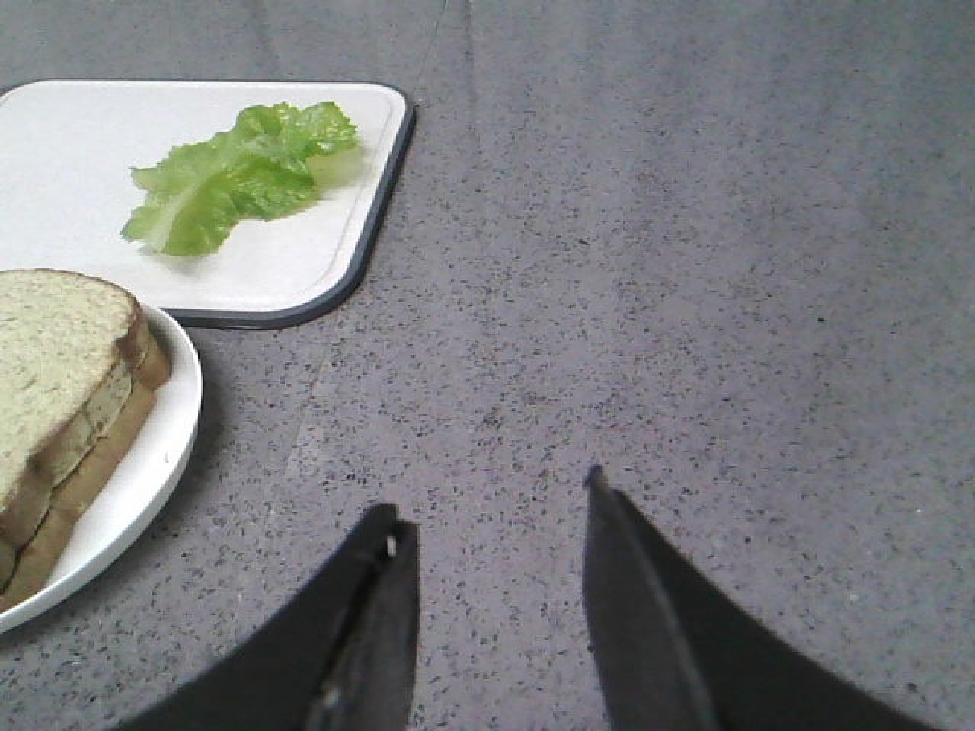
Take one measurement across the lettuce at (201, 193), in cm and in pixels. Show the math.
Physical size ≈ 14.6 cm
Opposite edges: (121, 232), (349, 122)
Apparent size = sqrt((349 - 121)^2 + (232 - 122)^2) = 253 px
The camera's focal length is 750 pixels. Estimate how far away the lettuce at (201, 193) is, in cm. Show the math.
Depth = focal length * physical size / apparent size = 750 * 14.6 / 253 = 43.3 cm
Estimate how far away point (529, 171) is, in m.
0.463
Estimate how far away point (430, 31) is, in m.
0.609
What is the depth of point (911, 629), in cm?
25.6
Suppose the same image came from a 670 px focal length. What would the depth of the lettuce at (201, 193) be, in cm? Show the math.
Depth = focal length * physical size / apparent size = 670 * 14.6 / 253 = 38.7 cm
